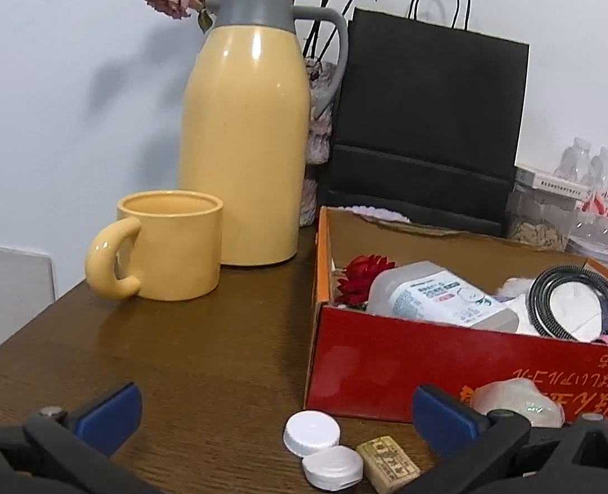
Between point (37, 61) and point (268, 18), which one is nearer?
point (268, 18)

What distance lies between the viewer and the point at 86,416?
9.5cm

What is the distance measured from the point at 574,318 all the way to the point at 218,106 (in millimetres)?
369

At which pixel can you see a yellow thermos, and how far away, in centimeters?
(244,136), 38.8 centimeters

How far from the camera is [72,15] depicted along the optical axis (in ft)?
2.02

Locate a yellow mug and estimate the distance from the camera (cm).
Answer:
(171, 254), 32.4 cm

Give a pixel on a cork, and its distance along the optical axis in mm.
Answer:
[391, 464], 179 mm

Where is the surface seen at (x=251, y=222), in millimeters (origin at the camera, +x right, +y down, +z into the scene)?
(-51, -24, 412)

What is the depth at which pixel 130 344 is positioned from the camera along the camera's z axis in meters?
0.27

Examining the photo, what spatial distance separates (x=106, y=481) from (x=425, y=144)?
0.55m

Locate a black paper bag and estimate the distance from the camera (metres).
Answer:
(429, 119), 0.525 metres

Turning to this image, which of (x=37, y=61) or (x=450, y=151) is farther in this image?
(x=37, y=61)

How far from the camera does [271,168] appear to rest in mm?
408

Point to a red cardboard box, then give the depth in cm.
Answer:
(446, 366), 20.8 cm

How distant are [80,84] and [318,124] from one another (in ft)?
1.53

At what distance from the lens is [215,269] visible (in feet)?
1.20

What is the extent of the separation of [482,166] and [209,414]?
478mm

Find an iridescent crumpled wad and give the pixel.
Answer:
(519, 402)

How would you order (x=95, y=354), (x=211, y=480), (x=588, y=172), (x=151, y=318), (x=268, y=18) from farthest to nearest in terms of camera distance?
(x=588, y=172) → (x=268, y=18) → (x=151, y=318) → (x=95, y=354) → (x=211, y=480)

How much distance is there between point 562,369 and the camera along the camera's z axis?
0.20 m

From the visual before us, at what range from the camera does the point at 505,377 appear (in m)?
0.21

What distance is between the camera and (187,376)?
245mm

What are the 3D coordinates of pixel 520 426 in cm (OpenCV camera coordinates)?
(5.3, 4.1, 8.3)
